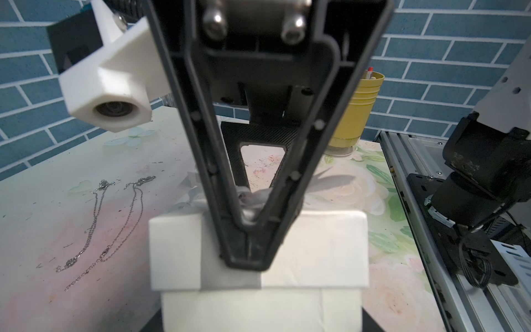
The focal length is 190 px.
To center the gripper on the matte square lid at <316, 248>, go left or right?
right
